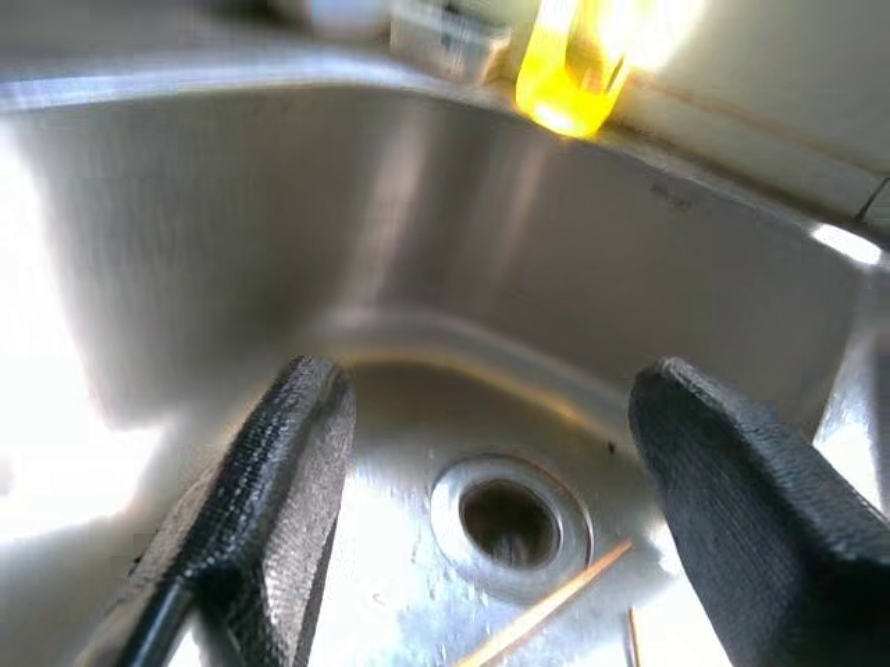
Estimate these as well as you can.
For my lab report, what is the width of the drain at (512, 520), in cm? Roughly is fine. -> 10 cm
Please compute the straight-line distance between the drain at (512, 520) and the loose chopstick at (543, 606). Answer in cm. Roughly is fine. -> 6 cm
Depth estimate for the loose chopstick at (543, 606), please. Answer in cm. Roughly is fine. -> 32 cm
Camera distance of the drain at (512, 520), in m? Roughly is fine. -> 0.36 m
